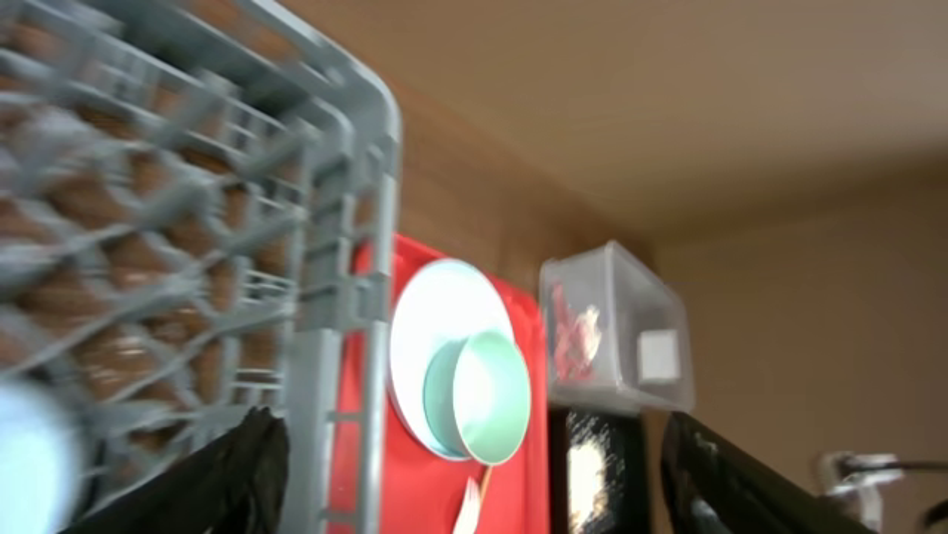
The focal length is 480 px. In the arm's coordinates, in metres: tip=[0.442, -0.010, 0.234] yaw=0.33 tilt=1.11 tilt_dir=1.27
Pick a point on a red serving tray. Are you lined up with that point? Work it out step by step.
Red serving tray: at (422, 479)
Spot straight below the gripper: (113, 435)
Offset right in the picture ~ 0.237 m
Offset up in the picture ~ -0.030 m
Picture right, in the arm's axes = (cos(yaw), sin(yaw)) = (cos(0.33), sin(0.33)) = (0.946, 0.324)
Picture up, in the arm's axes = (-sin(yaw), cos(yaw)) = (-0.324, 0.946)
Move = offset right * picture right + offset up * picture up = 0.237 * (0.946, 0.324) + (-0.030) * (-0.324, 0.946) = (0.234, 0.048) m
Target = tip + move = (0.442, -0.010) + (0.234, 0.048) = (0.676, 0.038) m
Length of the move = sqrt(0.234**2 + 0.048**2) = 0.239 m
Lined up (within 0.02 m)? 0.239 >= 0.02, so no
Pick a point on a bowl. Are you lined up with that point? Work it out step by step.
Bowl: at (476, 377)
Spot straight below the gripper: (113, 435)
Offset right in the picture ~ 0.298 m
Offset up in the picture ~ 0.061 m
Picture right, in the arm's axes = (cos(yaw), sin(yaw)) = (cos(0.33), sin(0.33)) = (0.946, 0.324)
Picture up, in the arm's axes = (-sin(yaw), cos(yaw)) = (-0.324, 0.946)
Move = offset right * picture right + offset up * picture up = 0.298 * (0.946, 0.324) + 0.061 * (-0.324, 0.946) = (0.262, 0.154) m
Target = tip + move = (0.442, -0.010) + (0.262, 0.154) = (0.704, 0.144) m
Length of the move = sqrt(0.262**2 + 0.154**2) = 0.304 m
Lined up (within 0.02 m)? 0.304 >= 0.02, so no
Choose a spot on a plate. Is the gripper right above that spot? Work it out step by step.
Plate: at (449, 306)
Spot straight below the gripper: (113, 435)
Offset right in the picture ~ 0.259 m
Offset up in the picture ~ 0.126 m
Picture right, in the arm's axes = (cos(yaw), sin(yaw)) = (cos(0.33), sin(0.33)) = (0.946, 0.324)
Picture up, in the arm's axes = (-sin(yaw), cos(yaw)) = (-0.324, 0.946)
Move = offset right * picture right + offset up * picture up = 0.259 * (0.946, 0.324) + 0.126 * (-0.324, 0.946) = (0.204, 0.203) m
Target = tip + move = (0.442, -0.010) + (0.204, 0.203) = (0.646, 0.193) m
Length of the move = sqrt(0.204**2 + 0.203**2) = 0.288 m
Lined up (within 0.02 m)? 0.288 >= 0.02, so no
